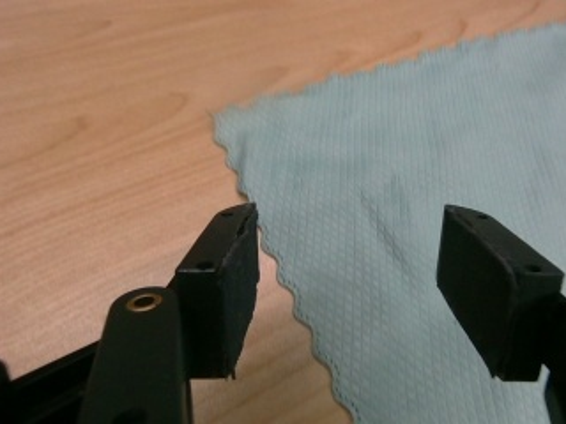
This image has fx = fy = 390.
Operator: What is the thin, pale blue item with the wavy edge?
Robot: A piece of cloth.
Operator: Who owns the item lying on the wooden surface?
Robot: Can't tell from the photo.
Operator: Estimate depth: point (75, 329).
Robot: 12.3 centimetres.
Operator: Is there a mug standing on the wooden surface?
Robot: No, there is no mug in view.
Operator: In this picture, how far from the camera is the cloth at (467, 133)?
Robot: 17.4 centimetres.
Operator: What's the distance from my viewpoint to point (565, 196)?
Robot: 15.7 centimetres.
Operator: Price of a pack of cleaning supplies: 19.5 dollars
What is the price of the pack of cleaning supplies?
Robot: 19.5 dollars
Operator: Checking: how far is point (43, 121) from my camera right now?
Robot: 16.4 centimetres.
